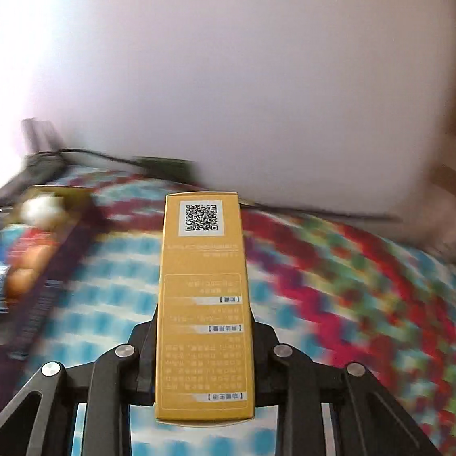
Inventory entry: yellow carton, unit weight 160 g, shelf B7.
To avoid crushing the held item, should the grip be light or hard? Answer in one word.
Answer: Light
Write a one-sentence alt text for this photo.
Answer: A black gripper holds a yellow carton with a QR code in front of a colourful patterned cloth.
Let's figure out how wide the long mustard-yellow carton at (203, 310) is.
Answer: 0.030 metres
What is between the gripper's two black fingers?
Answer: A tall yellow carton
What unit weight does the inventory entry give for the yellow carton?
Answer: 160 g
